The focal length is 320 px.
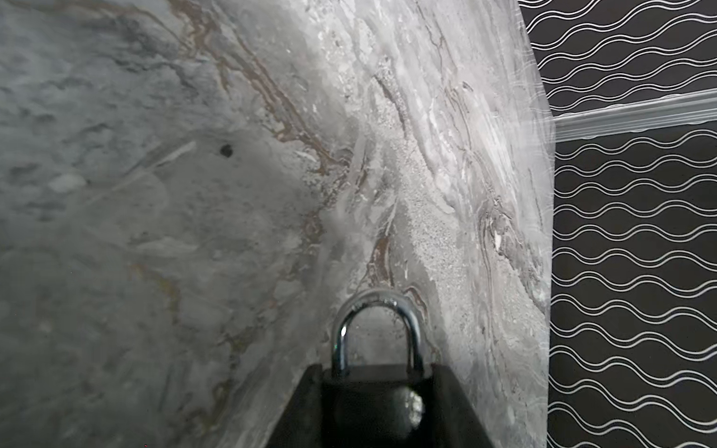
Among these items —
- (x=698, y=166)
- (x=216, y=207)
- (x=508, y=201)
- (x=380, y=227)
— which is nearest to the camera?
(x=216, y=207)

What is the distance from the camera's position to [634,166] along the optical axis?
54.7 centimetres

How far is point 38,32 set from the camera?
74 mm

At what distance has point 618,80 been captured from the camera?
1.674ft

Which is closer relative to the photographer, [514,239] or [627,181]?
[514,239]

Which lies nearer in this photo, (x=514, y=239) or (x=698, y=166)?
(x=514, y=239)

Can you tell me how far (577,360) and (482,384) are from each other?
1.174 feet

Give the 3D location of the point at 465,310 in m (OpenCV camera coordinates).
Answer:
(0.087, 0.064, 0.256)

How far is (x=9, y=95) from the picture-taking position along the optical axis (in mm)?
72

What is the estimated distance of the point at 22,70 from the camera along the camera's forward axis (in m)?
0.073

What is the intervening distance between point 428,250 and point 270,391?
123 millimetres

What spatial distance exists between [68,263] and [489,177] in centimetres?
29.8

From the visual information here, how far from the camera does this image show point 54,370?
3.13 inches

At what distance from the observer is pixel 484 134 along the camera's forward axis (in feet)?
0.959

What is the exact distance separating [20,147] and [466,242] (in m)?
0.246

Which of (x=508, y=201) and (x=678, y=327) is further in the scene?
(x=678, y=327)

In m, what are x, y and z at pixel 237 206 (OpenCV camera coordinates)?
(-0.040, -0.006, 0.110)

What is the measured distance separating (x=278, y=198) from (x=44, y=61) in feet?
0.220

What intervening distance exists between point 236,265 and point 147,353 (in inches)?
1.22

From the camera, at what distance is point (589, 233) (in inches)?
22.08

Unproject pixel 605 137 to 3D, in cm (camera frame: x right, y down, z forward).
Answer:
(49.6, -16.2, 59.3)

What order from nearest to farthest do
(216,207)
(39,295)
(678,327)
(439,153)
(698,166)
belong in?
1. (39,295)
2. (216,207)
3. (439,153)
4. (678,327)
5. (698,166)

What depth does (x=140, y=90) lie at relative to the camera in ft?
0.292
